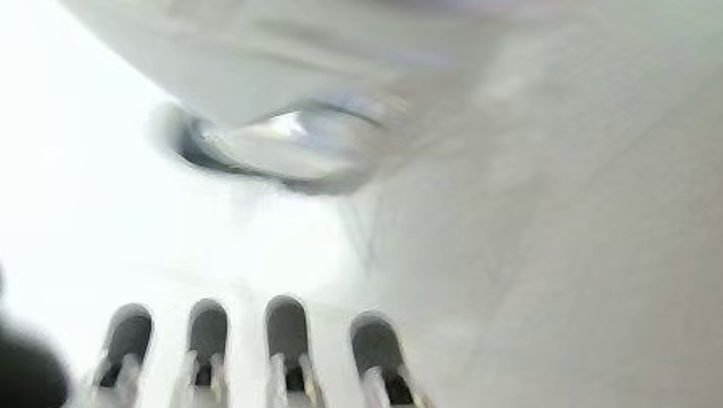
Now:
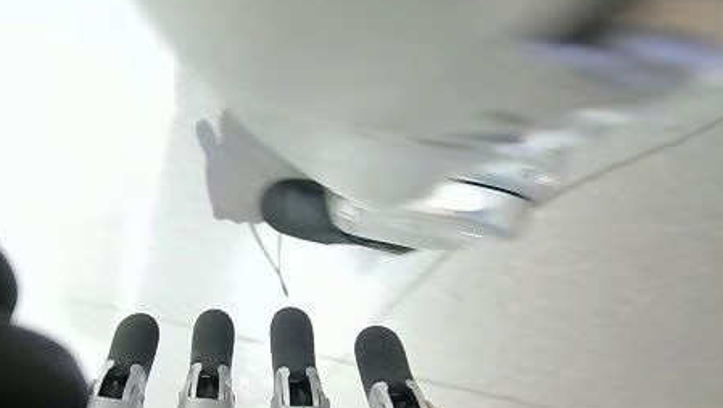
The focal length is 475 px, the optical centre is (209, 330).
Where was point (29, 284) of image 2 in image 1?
out of view
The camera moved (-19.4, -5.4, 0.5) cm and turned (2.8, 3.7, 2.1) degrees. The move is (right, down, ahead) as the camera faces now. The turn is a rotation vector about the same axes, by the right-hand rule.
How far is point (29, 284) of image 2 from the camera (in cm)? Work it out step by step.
Match in image 1: out of view, so can't triangulate
Depth ≈ 58.7 cm
